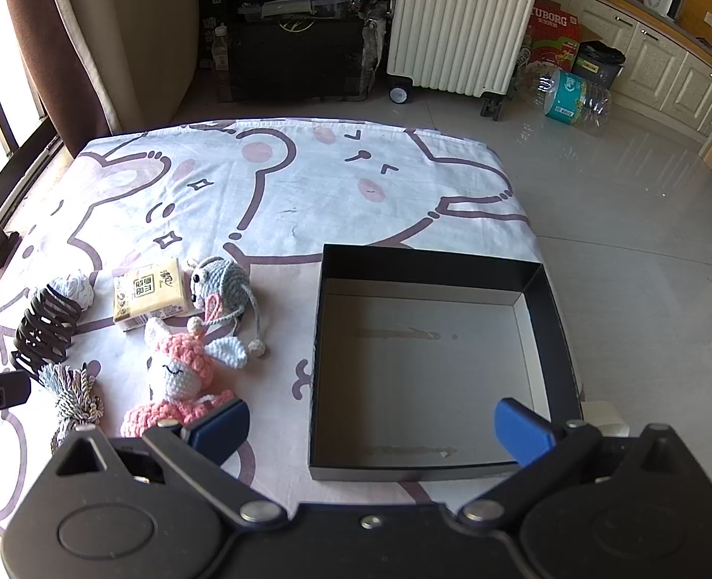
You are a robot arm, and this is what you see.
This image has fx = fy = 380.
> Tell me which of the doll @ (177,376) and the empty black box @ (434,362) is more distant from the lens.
empty black box
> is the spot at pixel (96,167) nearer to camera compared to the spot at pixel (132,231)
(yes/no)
No.
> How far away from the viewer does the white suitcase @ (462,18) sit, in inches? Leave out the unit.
29.8
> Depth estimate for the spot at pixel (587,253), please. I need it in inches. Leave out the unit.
26.9
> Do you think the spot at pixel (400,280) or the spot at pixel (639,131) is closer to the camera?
spot at pixel (400,280)
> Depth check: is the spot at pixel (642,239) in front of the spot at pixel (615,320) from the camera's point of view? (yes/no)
No.
